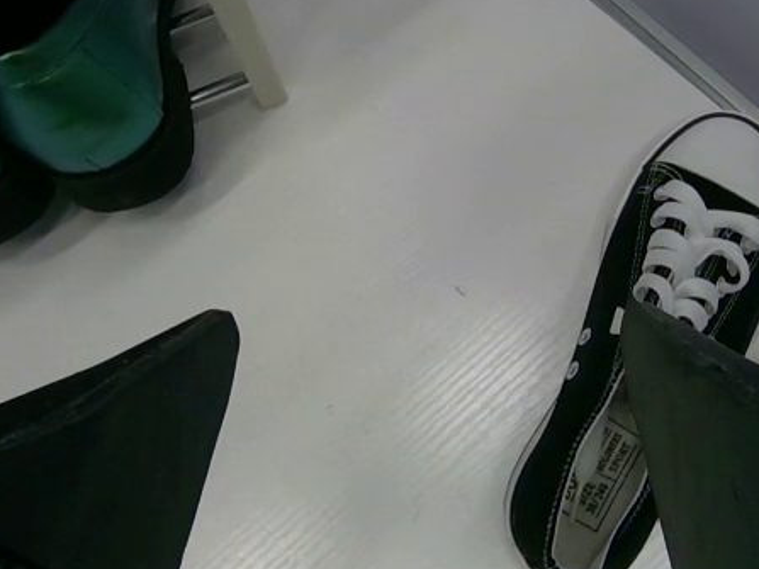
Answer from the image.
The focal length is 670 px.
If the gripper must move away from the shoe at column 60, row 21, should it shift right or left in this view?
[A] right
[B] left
A

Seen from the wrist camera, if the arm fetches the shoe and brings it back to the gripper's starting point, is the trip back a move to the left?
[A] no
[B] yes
A

